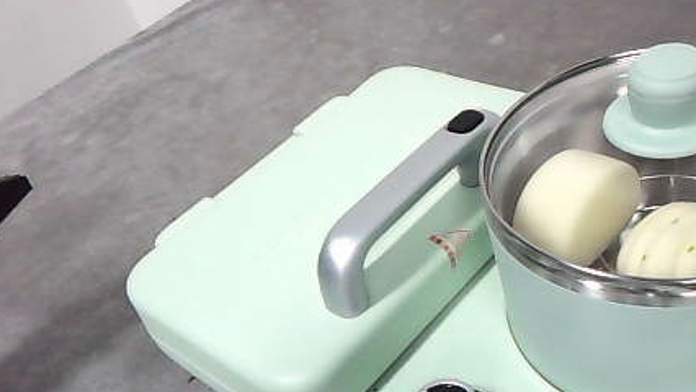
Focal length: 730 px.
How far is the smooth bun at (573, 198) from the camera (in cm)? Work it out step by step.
Physical size ≈ 4.8 cm
Edge pixels: (536, 171), (619, 233)
Size in pixels = √((619 − 536)² + (233 − 171)²) = 104 px
Depth = focal length × physical size ÷ size in pixels = 730 × 4.8 ÷ 104 = 33.7 cm
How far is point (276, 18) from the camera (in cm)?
82.3
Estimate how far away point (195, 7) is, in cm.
89.4
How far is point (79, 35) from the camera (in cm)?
140.8
